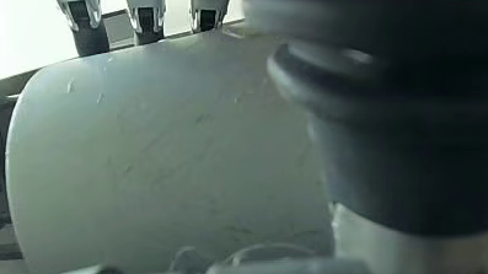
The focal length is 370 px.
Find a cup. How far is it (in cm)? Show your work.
Position in the image: (172, 149)
Opposite edges: (151, 45), (174, 257)
Size in pixels = sqrt((174 - 151)**2 + (257 - 45)**2) = 213 px
Actual size ~ 5.3 cm
Distance = focal length * actual size / size in pixels = 370 * 5.3 / 213 = 9.2 cm
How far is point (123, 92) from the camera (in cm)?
9.1
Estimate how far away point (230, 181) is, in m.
0.08
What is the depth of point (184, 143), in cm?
8.7
